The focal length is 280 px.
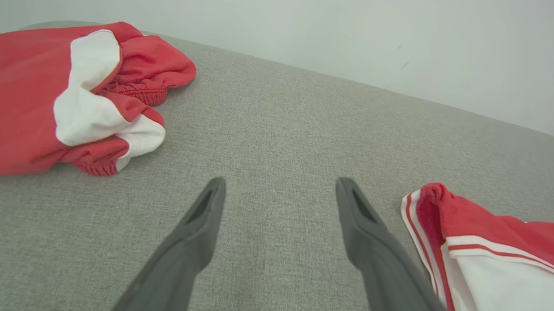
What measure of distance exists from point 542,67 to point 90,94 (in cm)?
84.4

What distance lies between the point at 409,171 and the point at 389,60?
15.32 inches

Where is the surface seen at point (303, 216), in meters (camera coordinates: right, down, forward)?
(0.020, 0.046, 0.208)

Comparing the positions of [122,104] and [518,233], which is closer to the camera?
[122,104]

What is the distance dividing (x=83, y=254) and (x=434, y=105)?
495mm

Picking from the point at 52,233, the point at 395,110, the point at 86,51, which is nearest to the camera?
the point at 52,233

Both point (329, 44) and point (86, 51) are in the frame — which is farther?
point (329, 44)

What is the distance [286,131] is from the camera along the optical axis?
27.3cm

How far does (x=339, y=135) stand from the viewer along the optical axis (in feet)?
0.95

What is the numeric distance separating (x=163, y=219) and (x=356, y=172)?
6.56 inches

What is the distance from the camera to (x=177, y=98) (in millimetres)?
272

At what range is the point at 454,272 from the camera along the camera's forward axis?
0.19 metres

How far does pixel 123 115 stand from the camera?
0.17 meters

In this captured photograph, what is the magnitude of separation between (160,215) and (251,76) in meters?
0.22

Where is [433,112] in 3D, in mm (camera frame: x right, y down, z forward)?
(239, -65, 421)

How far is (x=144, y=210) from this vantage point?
18.3cm

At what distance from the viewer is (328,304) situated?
0.17 metres

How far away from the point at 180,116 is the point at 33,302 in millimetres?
165

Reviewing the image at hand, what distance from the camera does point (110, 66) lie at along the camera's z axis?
0.22 metres

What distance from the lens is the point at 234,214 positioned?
0.20 m

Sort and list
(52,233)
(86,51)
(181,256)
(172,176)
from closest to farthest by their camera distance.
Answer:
(181,256)
(52,233)
(172,176)
(86,51)

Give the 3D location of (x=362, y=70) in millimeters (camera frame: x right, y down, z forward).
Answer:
(185, -183, 597)

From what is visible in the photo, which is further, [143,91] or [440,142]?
[440,142]
